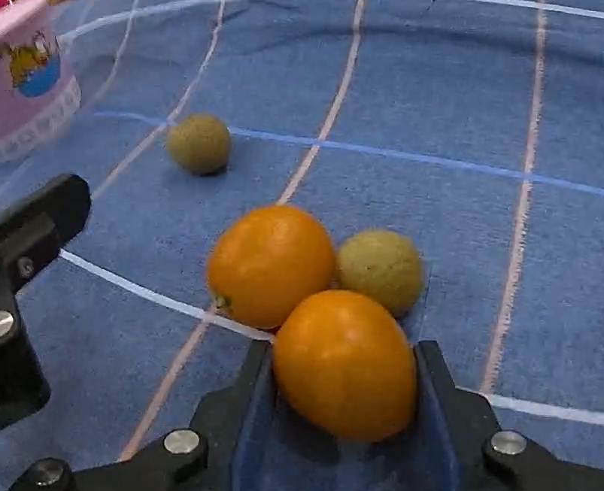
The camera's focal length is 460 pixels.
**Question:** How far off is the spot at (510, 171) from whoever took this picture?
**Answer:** ~16.9 cm.

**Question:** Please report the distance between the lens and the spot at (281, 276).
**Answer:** ~12.8 cm.

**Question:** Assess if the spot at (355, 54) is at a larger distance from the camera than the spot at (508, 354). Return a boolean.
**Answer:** True

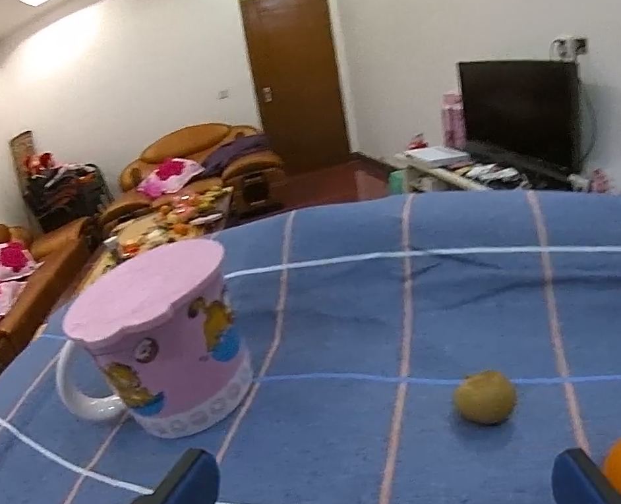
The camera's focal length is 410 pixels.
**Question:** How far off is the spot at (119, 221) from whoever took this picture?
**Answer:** ~300.3 cm.

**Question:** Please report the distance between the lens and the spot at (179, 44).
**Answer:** ~360.6 cm.

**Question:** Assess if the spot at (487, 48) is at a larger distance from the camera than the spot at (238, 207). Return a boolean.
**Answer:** False

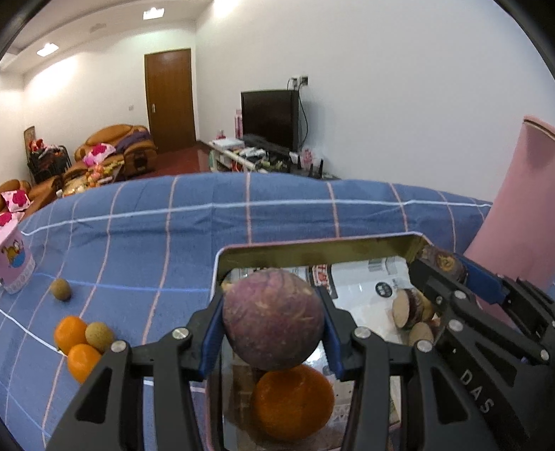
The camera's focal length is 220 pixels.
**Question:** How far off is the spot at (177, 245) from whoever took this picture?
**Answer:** ~21.1 cm.

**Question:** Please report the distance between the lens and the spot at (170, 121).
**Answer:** ~345.0 cm.

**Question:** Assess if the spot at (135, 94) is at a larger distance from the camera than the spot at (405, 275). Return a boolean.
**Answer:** True

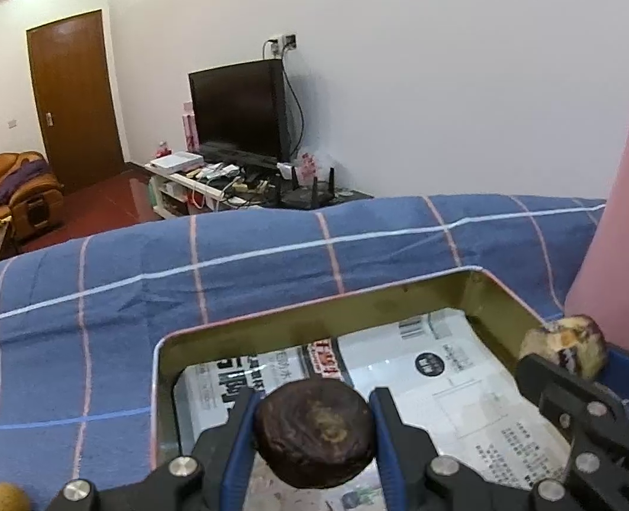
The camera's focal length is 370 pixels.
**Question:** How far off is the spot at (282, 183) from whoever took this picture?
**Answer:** ~139.8 cm.

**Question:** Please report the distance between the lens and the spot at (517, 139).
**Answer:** ~87.6 cm.

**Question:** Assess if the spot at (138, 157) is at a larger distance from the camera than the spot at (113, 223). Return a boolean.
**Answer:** True

